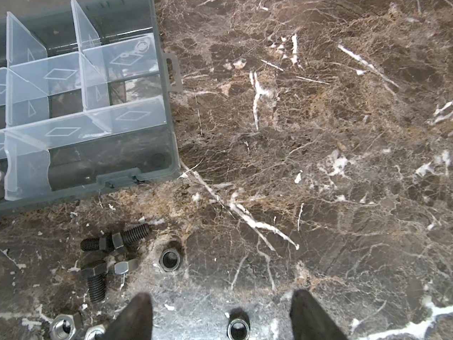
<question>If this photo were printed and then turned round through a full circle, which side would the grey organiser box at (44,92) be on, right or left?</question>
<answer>Left.</answer>
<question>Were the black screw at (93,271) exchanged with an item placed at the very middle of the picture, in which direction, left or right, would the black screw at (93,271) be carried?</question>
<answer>Right.</answer>
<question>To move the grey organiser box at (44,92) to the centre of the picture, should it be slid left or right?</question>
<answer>Right.</answer>
